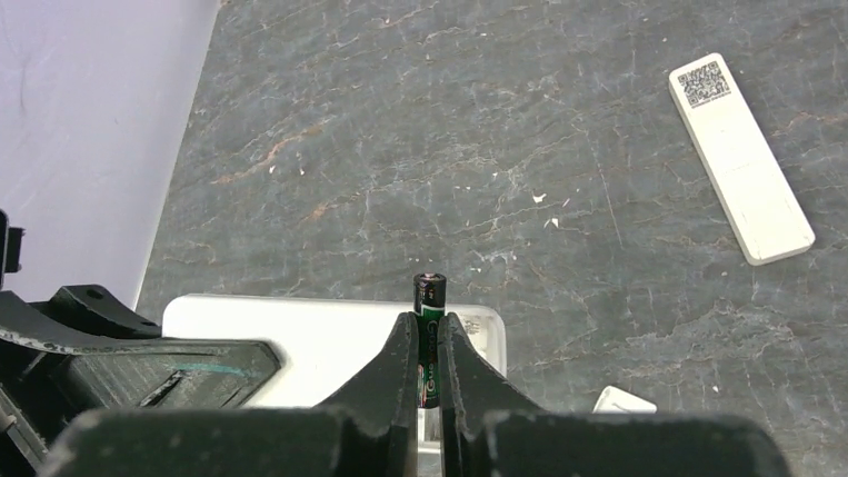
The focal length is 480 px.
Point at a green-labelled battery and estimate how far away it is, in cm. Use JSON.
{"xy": [429, 282], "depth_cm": 14.5}
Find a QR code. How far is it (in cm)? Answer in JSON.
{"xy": [704, 83], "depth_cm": 33.0}
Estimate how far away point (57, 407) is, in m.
0.177
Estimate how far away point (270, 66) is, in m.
0.587
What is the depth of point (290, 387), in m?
0.179
